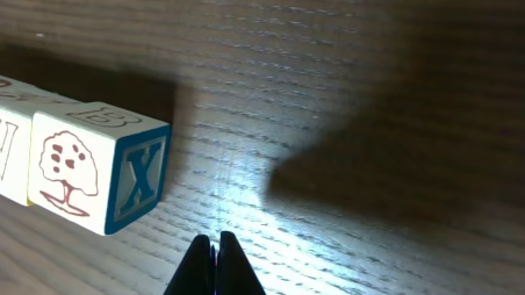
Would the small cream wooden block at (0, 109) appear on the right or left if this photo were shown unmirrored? Left.
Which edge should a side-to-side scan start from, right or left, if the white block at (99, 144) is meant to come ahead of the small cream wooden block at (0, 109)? Right.
